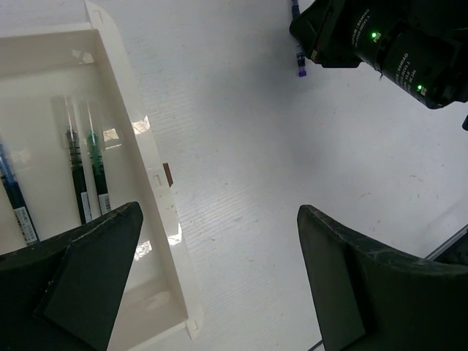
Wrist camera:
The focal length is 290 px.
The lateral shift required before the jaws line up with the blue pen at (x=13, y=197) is 17.0cm left.
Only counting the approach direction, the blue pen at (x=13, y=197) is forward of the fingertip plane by 5.1cm.
